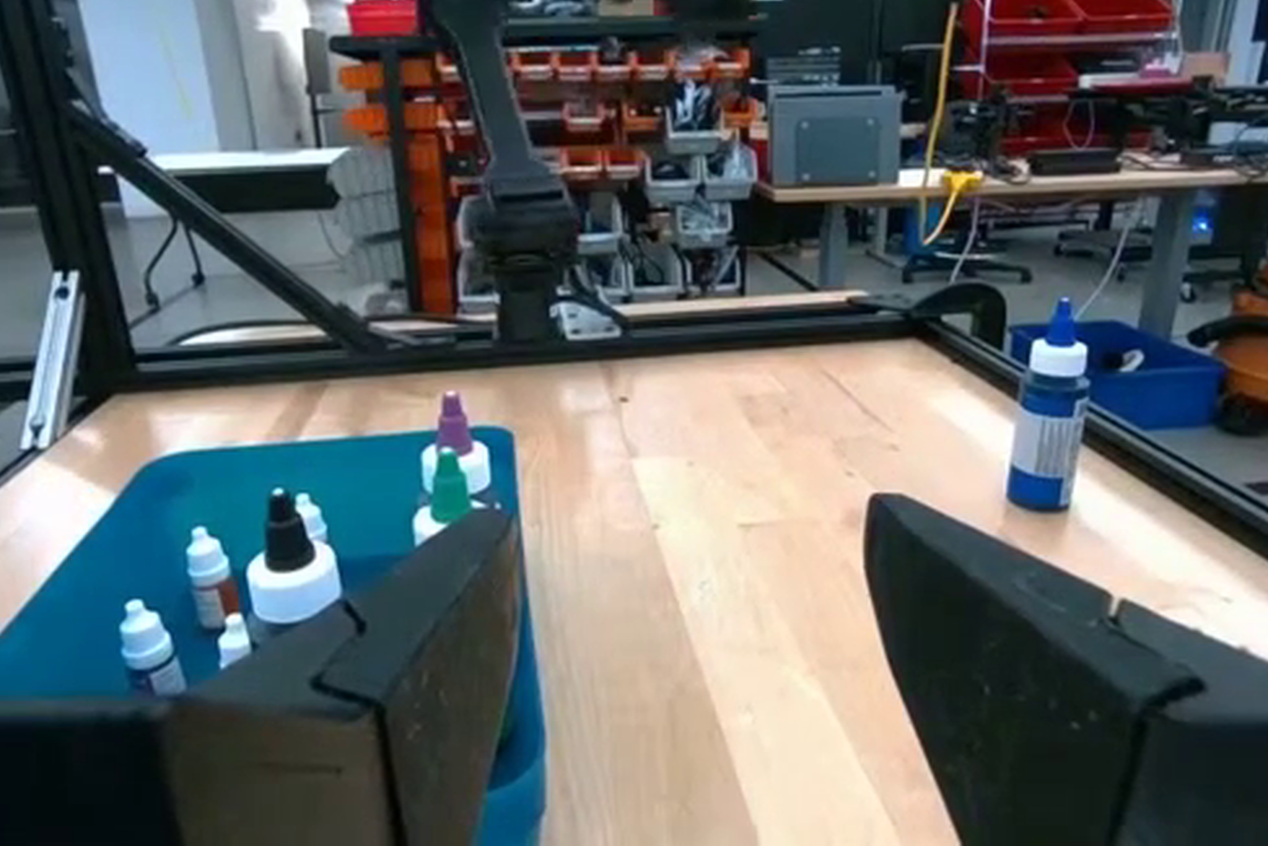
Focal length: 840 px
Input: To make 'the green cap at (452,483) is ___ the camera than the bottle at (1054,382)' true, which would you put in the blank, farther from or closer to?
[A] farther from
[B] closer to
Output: [B]
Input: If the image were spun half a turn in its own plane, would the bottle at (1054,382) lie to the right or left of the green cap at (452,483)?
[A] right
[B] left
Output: [B]
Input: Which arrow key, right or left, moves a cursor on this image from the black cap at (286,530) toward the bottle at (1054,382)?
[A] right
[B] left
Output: [A]
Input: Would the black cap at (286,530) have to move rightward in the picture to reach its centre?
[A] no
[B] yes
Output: [B]
